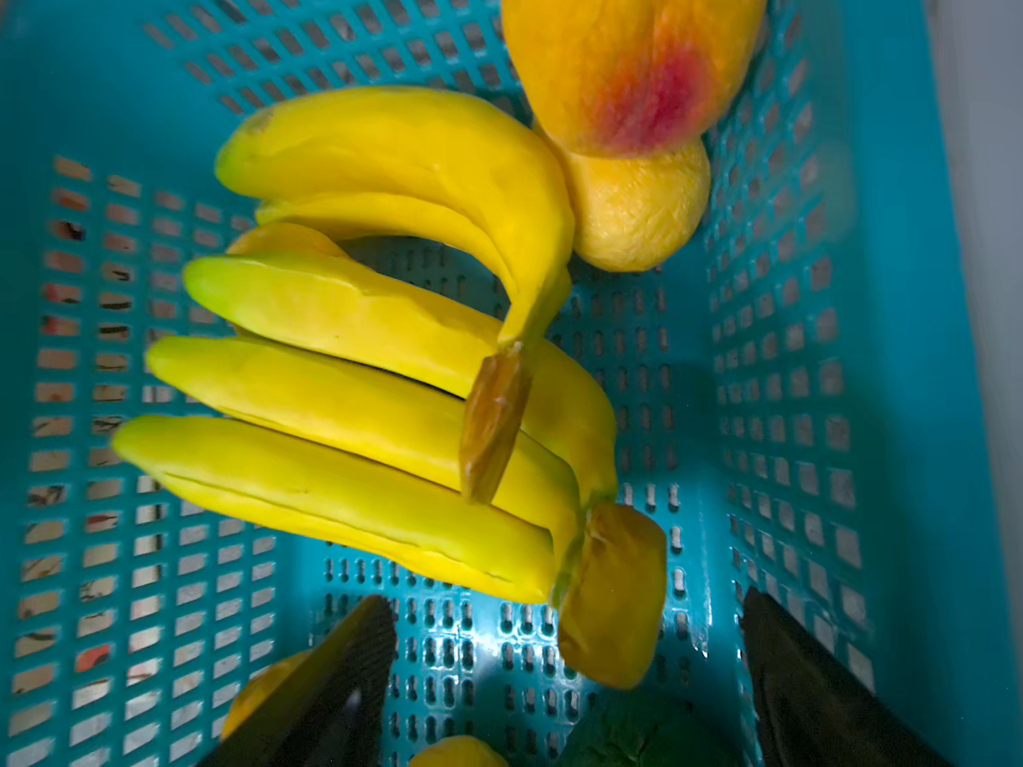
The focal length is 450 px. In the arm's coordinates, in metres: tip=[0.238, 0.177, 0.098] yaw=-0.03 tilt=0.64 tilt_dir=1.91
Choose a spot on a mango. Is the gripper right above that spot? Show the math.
Mango: pixel (626, 57)
Where the gripper would land: (571, 596)
Gap right in the picture ~ 0.018 m
Gap up in the picture ~ 0.111 m
Picture right, in the arm's axes = (cos(yaw), sin(yaw)) = (cos(-0.03), sin(-0.03)) = (1.000, -0.030)
Picture up, in the arm's axes = (-sin(yaw), cos(yaw)) = (0.030, 1.000)
Move = gap right * picture right + gap up * picture up = 0.018 * (1.000, -0.030) + 0.111 * (0.030, 1.000) = (0.021, 0.110) m
New position = tip + move = (0.238, 0.177) + (0.021, 0.110) = (0.259, 0.287) m
Length of the move = sqrt(0.021**2 + 0.110**2) = 0.112 m
Lined up (within 0.02 m)? 0.112 >= 0.02, so no
